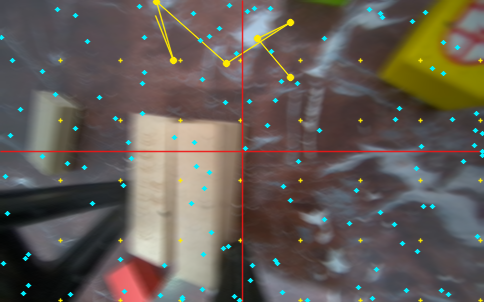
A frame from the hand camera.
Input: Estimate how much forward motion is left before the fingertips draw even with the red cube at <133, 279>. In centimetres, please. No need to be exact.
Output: 1 cm
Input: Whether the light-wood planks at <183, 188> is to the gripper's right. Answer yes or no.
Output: no
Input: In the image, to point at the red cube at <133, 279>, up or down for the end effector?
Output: down
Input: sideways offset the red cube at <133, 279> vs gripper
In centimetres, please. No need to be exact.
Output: 7 cm left
